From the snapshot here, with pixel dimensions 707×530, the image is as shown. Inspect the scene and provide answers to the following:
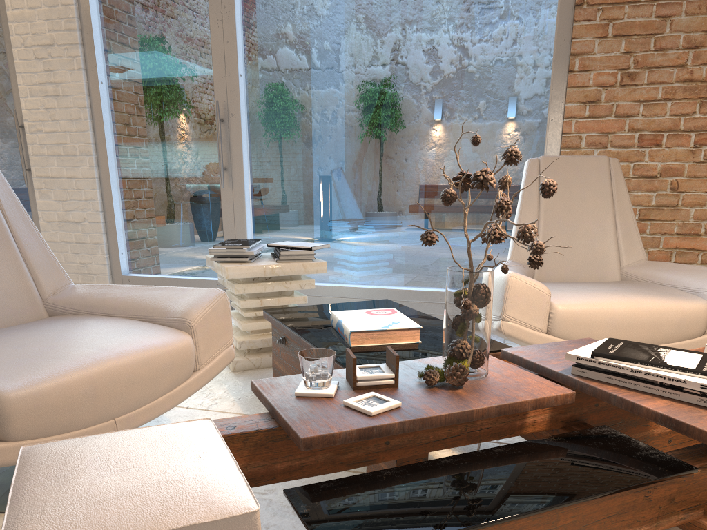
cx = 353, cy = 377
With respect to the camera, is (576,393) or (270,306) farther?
(270,306)

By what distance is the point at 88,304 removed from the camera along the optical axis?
2071 millimetres

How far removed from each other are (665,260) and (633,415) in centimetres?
187

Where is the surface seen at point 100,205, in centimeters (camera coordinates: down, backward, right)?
(-119, -416, -175)

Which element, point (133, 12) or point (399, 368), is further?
point (133, 12)

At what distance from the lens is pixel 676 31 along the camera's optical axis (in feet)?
9.66

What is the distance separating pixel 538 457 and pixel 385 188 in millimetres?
2740

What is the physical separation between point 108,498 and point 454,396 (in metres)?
0.81

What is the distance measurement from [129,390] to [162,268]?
2.82 meters

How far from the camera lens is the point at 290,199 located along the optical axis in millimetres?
3855

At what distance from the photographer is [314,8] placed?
3.48 m

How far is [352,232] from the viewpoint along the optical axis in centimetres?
380

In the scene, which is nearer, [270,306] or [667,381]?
[667,381]

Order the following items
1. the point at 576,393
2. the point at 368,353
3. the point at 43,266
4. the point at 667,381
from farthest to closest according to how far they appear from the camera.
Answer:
the point at 43,266 > the point at 368,353 > the point at 576,393 > the point at 667,381

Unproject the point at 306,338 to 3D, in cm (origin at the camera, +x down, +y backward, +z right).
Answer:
(-14, -211, -17)

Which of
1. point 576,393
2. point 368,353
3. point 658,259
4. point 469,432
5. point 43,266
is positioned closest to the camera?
point 469,432

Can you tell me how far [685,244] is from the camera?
10.5ft

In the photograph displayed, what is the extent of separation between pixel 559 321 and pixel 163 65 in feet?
10.1

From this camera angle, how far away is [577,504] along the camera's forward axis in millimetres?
1119

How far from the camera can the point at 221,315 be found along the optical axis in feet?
6.40

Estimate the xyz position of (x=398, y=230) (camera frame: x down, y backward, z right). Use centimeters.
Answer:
(-91, -372, 28)

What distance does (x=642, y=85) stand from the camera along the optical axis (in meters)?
3.05

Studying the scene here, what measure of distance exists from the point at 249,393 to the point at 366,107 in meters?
1.99
